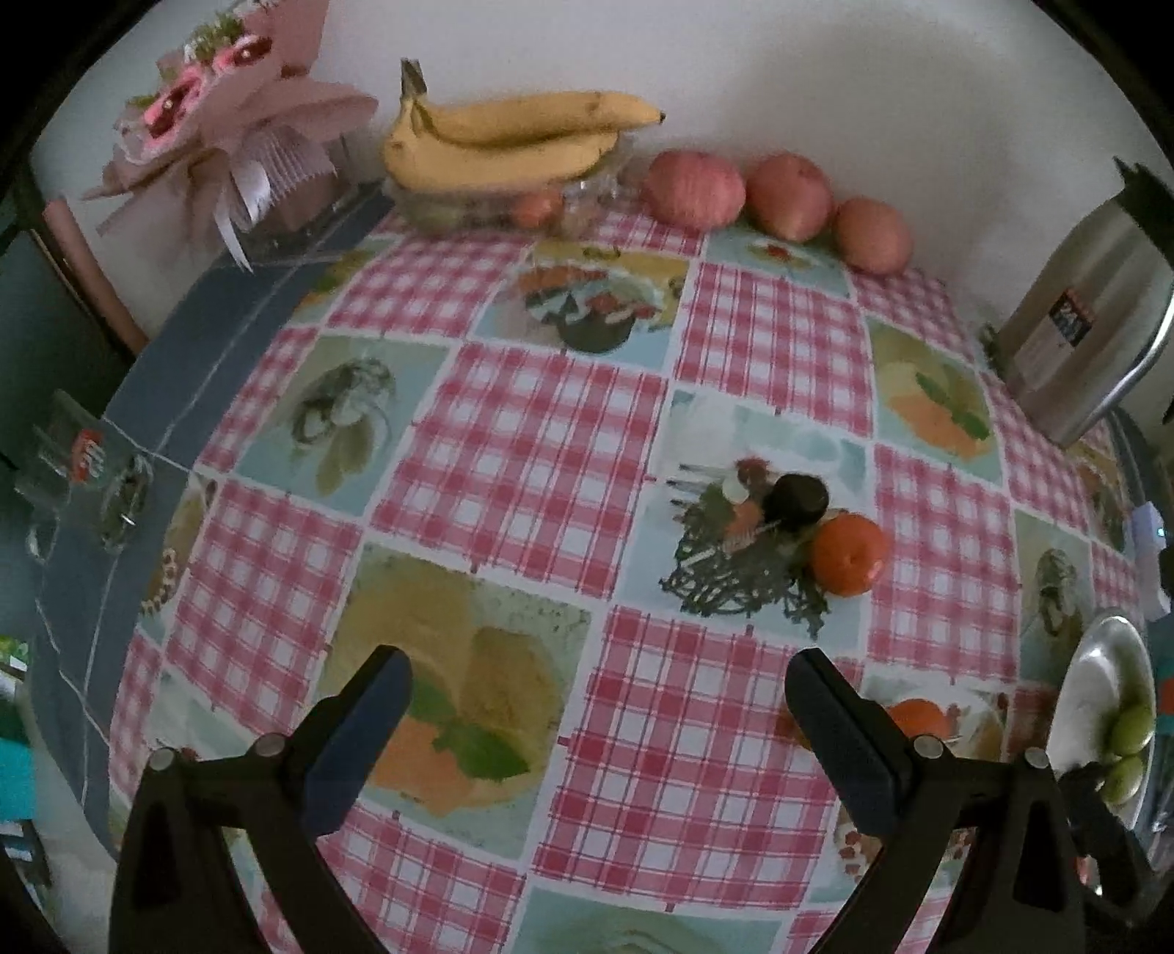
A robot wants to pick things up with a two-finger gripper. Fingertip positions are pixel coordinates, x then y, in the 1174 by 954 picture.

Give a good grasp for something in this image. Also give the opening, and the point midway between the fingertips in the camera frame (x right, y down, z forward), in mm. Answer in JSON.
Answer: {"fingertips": [[807, 510], [868, 616]], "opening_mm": 58, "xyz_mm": [113, 21, 186]}

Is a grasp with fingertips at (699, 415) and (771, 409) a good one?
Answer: No

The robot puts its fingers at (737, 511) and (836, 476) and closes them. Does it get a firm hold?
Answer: Yes

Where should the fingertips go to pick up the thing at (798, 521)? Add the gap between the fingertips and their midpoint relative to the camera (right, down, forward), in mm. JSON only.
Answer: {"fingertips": [[751, 497], [831, 492]], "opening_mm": 45, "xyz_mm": [96, -11, 203]}

